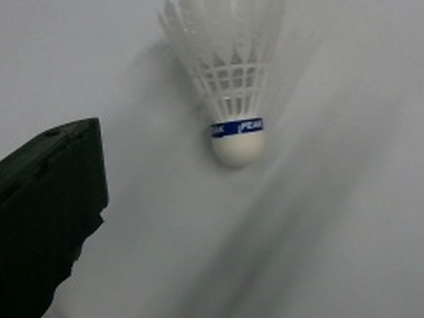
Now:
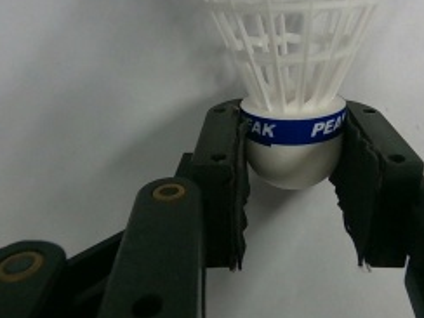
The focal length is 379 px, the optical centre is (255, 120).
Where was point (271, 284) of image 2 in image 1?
[235, 246]
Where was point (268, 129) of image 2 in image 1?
[221, 129]
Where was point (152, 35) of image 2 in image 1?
[170, 99]
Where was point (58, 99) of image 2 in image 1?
[119, 131]
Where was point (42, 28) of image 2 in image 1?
[116, 96]
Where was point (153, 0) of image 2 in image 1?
[172, 82]
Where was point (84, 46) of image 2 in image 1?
[135, 104]
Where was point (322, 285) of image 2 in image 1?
[268, 249]
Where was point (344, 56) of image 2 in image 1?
[254, 90]
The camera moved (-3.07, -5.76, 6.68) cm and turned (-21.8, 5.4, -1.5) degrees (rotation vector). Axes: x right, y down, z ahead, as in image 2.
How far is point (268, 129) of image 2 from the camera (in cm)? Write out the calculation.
In image 1: (221, 129)
Lens distortion: small
With the camera's turn undone = (221, 129) rotated by (21.8, -5.4, 1.5) degrees = (182, -24)
Disparity in y = -24 - 129 = -153 px
Pixels from centre = -24 - 120 = -144 px
Depth = (focal length * move down - pixels from centre * move ahead) / disparity = (379 * (-5.76) - (-144) * 6.68) / (-153) = (-2183.04 - (-961.92)) / (-153) = -1221.12 / (-153) = 8.0 cm
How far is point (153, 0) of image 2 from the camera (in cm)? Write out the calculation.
In image 1: (172, 82)
Lens distortion: small
With the camera's turn undone = (172, 82) rotated by (21.8, -5.4, 1.5) degrees = (123, -84)
Disparity in y = -84 - 0 = -84 px
Pixels from centre = -84 - 120 = -204 px
Depth = (focal length * move down - pixels from centre * move ahead) / disparity = (379 * (-5.76) - (-204) * 6.68) / (-84) = (-2183.04 - (-1362.72)) / (-84) = -820.32 / (-84) = 9.8 cm
